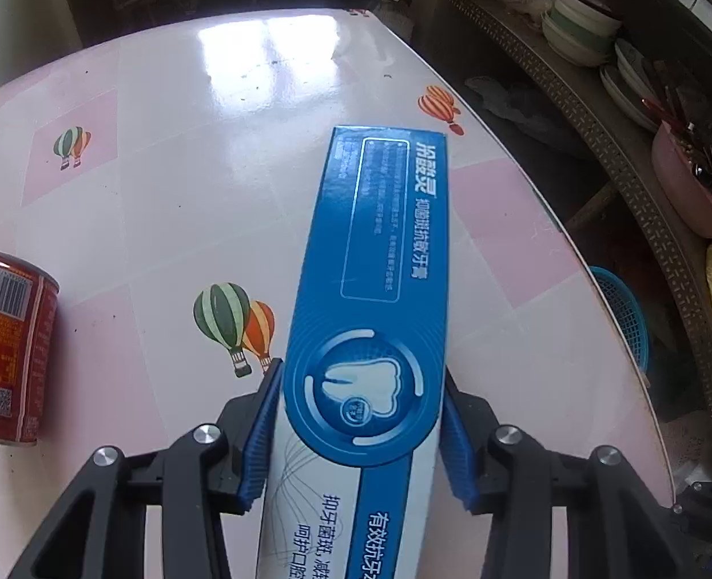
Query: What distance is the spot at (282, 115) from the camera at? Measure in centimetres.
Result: 21.8 cm.
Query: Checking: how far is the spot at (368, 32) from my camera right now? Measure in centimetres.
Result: 27.3 cm.
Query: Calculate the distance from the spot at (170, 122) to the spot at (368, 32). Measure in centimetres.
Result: 20.4 cm.
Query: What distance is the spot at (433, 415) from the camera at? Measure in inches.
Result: 3.5 in.
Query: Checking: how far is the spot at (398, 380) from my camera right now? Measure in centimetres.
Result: 9.4 cm.
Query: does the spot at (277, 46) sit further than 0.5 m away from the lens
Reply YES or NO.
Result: NO.
